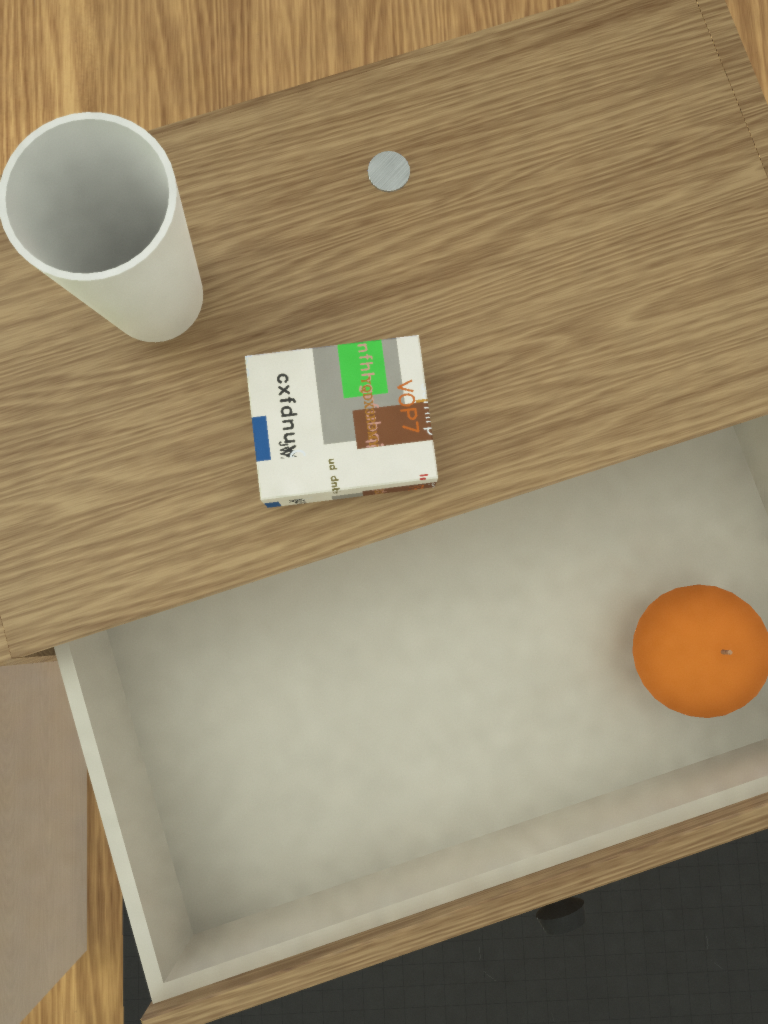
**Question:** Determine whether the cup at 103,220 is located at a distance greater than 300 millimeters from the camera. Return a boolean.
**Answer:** True

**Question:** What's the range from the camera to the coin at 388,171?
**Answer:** 487 millimeters

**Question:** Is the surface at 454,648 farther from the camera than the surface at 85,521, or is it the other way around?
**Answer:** The surface at 454,648

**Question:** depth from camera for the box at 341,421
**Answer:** 441 millimeters

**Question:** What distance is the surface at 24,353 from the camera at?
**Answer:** 475 millimeters

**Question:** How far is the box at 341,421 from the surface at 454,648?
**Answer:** 190 millimeters

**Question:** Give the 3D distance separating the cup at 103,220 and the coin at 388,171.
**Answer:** 152 millimeters

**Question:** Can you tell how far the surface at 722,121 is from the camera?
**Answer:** 493 millimeters

